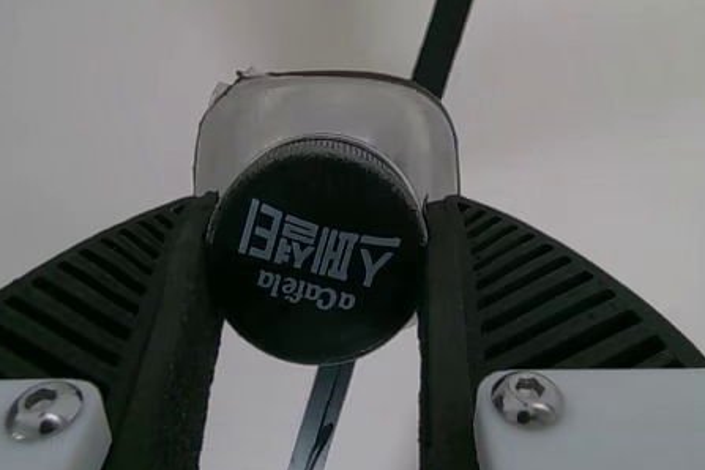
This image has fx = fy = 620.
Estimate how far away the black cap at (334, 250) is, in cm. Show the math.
Real size ≈ 3.7 cm
Opposite edges: (208, 250), (423, 250)
Size in the image = 423 − 208 = 215 px
Depth = focal length × real size ÷ size in the image = 620 × 3.7 ÷ 215 = 10.7 cm
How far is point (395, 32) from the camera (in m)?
0.320
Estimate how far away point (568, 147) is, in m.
0.335
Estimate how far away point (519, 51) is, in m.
0.329
